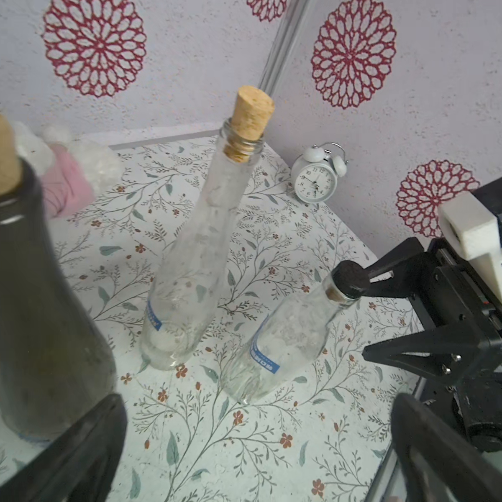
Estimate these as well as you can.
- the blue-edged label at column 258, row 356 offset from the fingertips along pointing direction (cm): 15.3
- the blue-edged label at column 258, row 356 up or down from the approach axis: down
